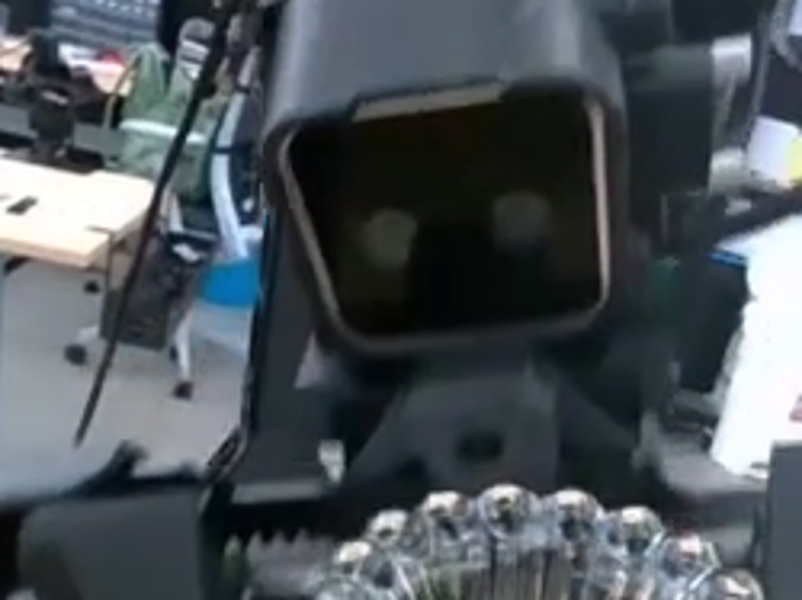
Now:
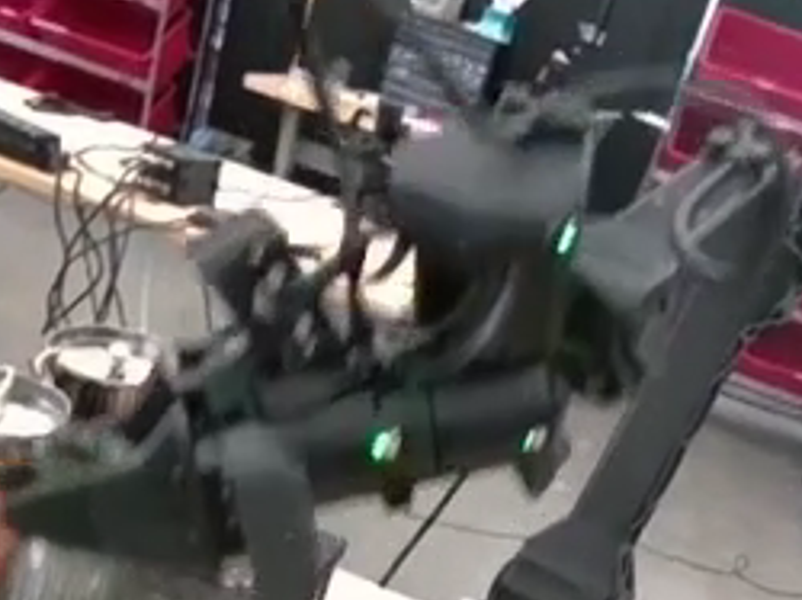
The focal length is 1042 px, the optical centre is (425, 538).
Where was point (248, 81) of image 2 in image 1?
out of view
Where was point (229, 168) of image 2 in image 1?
out of view
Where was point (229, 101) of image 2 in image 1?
out of view
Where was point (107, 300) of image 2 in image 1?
out of view
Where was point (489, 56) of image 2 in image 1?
out of view
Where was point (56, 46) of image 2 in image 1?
out of view
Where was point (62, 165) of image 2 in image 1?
out of view
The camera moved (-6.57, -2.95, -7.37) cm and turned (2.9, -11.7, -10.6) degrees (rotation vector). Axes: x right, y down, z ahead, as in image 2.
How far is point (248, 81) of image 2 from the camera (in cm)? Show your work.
Match in image 1: out of view, so can't triangulate
Depth ≈ 434.2 cm
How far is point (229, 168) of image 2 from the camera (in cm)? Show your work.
Match in image 1: out of view, so can't triangulate
Depth ≈ 239.2 cm
